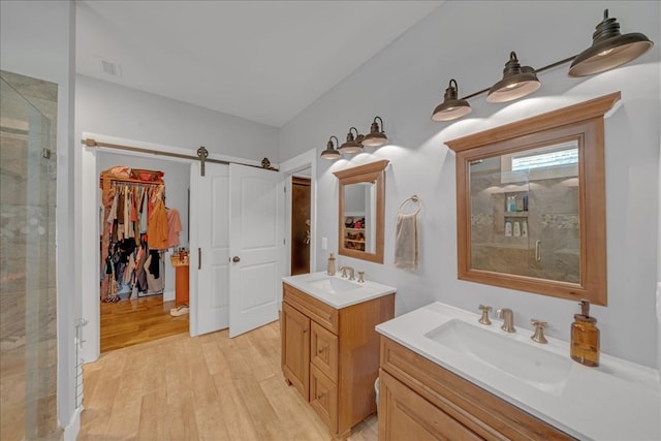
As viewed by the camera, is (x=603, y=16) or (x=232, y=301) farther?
(x=232, y=301)

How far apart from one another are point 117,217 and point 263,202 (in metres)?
2.62

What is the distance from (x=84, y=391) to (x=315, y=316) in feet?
6.36

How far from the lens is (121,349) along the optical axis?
245cm

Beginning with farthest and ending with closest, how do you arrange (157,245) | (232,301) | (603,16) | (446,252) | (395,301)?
1. (157,245)
2. (232,301)
3. (395,301)
4. (446,252)
5. (603,16)

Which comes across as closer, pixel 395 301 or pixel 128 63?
pixel 395 301

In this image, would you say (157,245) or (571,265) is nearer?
(571,265)

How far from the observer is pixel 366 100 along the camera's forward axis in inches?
79.9

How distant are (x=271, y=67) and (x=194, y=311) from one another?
270 centimetres

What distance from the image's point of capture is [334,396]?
1.47m

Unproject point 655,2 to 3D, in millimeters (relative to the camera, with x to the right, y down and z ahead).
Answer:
(1158, -777, 851)

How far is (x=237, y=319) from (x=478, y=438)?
8.44ft

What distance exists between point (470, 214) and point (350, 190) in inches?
41.2

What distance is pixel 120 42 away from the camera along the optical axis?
1820 mm

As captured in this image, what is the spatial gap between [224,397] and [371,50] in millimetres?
2935

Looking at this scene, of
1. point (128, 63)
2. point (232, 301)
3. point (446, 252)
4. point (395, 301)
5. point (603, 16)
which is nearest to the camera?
point (603, 16)

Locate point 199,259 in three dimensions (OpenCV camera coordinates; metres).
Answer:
(-1.52, 0.46, 2.78)

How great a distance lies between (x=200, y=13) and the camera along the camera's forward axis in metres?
1.55

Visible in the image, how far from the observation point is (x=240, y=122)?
121 inches

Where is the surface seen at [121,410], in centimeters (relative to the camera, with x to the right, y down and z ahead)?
(-148, 135, 169)

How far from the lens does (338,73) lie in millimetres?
2189

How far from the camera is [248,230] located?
291 centimetres

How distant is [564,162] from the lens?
1034 millimetres
